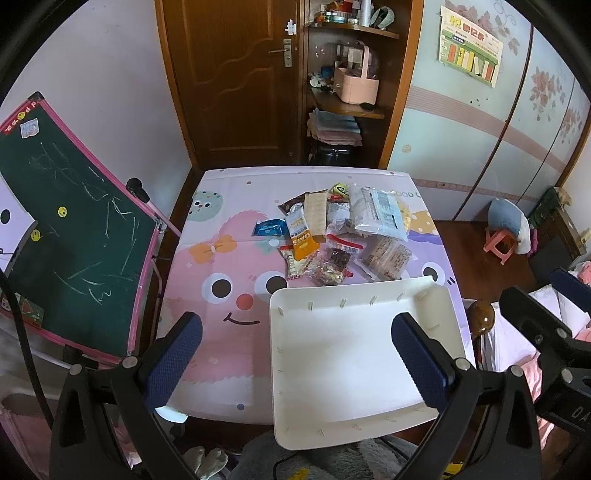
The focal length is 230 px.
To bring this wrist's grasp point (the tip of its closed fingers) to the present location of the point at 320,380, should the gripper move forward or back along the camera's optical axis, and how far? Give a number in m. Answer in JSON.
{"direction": "forward", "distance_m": 0.213}

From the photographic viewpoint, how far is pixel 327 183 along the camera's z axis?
2.034 ft

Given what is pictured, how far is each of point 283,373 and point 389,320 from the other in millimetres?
223

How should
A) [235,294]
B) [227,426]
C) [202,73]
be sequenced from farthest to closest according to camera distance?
1. [202,73]
2. [227,426]
3. [235,294]

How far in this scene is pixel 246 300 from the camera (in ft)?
1.410

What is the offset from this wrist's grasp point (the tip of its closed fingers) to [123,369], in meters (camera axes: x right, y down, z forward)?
(-0.063, 0.009, -0.073)

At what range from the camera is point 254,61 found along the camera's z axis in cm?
100.6

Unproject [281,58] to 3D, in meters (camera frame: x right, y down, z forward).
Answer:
(-0.076, -1.153, 1.003)

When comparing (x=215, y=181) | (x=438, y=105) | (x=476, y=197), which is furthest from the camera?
(x=476, y=197)

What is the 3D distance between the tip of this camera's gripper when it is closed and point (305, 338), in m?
0.285

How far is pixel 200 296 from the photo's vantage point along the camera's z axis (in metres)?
0.432

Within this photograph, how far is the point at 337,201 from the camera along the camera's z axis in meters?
0.518

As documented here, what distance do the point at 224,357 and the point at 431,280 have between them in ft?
1.336

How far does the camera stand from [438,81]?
628mm

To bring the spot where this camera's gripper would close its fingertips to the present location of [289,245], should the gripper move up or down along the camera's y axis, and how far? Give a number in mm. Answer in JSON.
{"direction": "up", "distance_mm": 45}

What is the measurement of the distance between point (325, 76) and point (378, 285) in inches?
52.55

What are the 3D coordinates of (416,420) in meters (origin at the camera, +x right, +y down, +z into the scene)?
(0.185, 0.257, 0.233)

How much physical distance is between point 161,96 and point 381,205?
1462mm

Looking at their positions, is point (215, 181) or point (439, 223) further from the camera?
point (439, 223)

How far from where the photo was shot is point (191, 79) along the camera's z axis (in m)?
1.072

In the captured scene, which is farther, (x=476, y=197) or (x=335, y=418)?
(x=476, y=197)

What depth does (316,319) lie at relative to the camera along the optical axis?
40.6cm

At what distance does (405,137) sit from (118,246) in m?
1.246

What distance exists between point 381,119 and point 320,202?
29.06 inches

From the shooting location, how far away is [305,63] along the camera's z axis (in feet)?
3.430

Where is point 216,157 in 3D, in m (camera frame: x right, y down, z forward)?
(-0.619, -0.741, 1.626)

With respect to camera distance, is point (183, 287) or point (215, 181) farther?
point (215, 181)
